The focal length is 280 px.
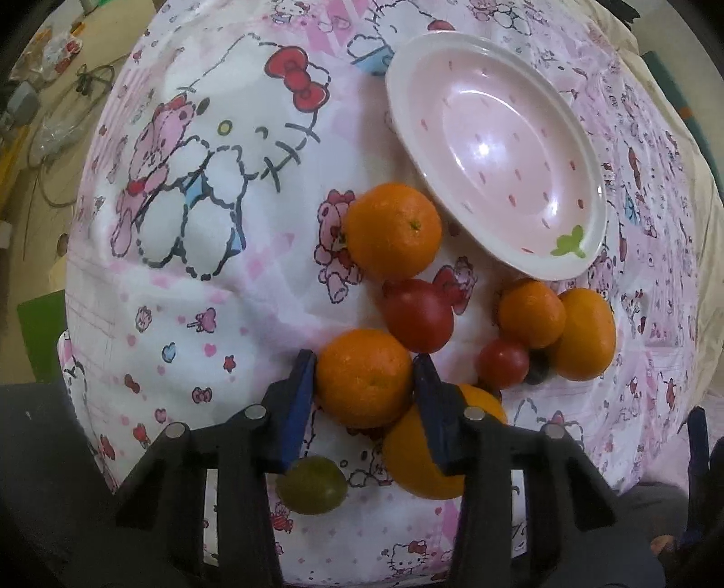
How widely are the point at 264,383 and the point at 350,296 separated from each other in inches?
2.18

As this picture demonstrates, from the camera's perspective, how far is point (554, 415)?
0.16m

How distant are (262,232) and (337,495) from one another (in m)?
0.12

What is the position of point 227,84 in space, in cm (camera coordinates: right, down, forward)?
(-6.8, -10.3, 9.9)

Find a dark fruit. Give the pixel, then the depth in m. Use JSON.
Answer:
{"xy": [538, 374], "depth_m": 0.155}

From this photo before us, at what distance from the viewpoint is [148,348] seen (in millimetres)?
90

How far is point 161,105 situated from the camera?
92 mm

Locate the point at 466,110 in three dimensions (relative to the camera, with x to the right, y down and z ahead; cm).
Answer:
(7.4, -13.0, 16.0)

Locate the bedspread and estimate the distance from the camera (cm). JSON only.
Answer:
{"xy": [189, 281], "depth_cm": 9.9}

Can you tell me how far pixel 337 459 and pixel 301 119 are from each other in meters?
0.17

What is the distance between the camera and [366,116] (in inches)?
5.14

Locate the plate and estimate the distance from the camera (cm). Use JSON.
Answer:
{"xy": [584, 267], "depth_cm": 14.5}

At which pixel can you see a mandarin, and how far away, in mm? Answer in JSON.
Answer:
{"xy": [364, 376], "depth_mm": 102}

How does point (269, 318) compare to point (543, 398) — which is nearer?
point (269, 318)

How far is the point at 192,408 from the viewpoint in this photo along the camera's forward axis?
0.10 metres

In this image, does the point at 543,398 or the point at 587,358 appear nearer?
the point at 587,358

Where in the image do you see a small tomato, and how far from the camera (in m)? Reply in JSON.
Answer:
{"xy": [502, 362], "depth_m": 0.132}

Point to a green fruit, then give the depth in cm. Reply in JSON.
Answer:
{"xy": [311, 483], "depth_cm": 9.8}

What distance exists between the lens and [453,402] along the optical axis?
0.08 m

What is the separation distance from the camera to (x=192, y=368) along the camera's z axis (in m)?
0.10

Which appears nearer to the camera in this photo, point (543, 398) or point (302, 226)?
point (302, 226)

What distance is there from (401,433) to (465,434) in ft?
0.14

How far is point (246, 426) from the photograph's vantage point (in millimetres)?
69
